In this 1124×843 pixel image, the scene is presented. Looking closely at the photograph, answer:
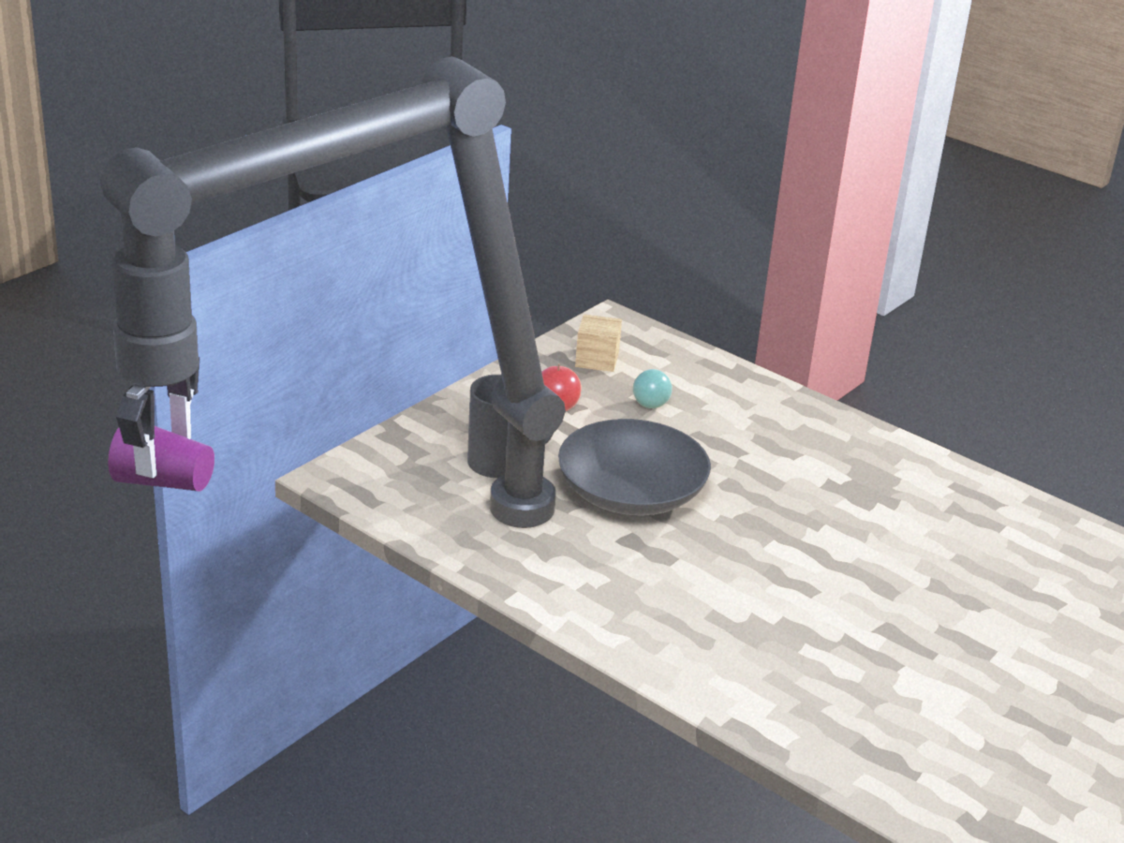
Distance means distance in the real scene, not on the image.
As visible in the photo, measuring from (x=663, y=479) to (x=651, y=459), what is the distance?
39 millimetres

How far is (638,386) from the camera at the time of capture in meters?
2.377

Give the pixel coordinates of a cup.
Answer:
(170, 459)

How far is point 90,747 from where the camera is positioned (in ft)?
9.264

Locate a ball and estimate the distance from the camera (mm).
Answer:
(652, 389), 2367 mm

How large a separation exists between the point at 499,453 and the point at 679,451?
0.242 metres

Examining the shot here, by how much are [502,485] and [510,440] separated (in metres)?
0.083

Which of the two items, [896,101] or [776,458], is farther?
[896,101]

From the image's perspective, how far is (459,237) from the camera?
267.9 cm

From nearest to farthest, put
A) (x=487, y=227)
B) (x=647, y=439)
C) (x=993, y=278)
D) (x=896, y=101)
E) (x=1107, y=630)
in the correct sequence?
(x=487, y=227)
(x=1107, y=630)
(x=647, y=439)
(x=896, y=101)
(x=993, y=278)

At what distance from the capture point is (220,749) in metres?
2.711

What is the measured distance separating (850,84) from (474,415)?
150.2 cm

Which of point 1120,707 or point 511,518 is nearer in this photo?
point 1120,707

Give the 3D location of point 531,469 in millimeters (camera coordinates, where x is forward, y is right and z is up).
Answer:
(2116, -38, -60)

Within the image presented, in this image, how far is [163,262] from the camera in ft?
5.465

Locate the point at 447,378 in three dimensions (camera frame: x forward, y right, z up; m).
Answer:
(2.802, -0.188, 0.070)

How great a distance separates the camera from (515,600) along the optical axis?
2023mm

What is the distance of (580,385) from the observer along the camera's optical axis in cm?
236.5

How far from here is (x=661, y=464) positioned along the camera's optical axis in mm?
2267
